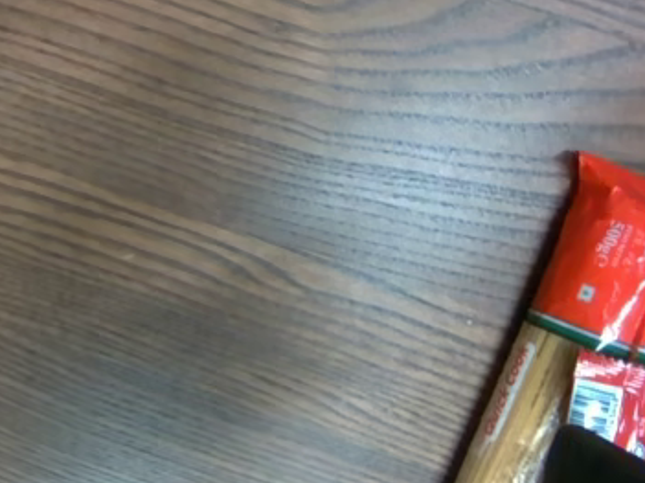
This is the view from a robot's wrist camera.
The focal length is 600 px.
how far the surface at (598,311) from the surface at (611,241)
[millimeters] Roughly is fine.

26

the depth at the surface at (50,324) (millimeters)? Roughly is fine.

241

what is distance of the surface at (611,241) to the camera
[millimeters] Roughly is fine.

238

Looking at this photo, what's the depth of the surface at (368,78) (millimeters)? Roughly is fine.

249

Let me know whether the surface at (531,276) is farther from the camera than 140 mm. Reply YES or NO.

YES

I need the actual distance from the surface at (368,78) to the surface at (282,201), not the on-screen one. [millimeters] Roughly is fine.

61

